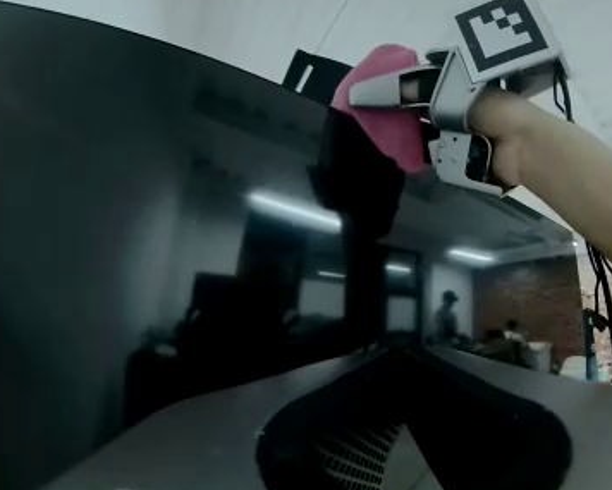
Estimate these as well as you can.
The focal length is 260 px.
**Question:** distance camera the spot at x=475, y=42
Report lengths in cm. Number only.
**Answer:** 11.8

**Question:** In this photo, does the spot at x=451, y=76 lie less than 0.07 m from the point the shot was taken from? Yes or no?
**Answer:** no

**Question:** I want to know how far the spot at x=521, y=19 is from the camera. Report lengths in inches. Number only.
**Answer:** 3.6

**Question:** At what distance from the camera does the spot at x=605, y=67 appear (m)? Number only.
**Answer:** 0.644

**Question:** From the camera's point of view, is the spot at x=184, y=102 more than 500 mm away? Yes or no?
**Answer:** no

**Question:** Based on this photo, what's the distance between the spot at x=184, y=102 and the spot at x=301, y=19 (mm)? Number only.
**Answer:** 1459

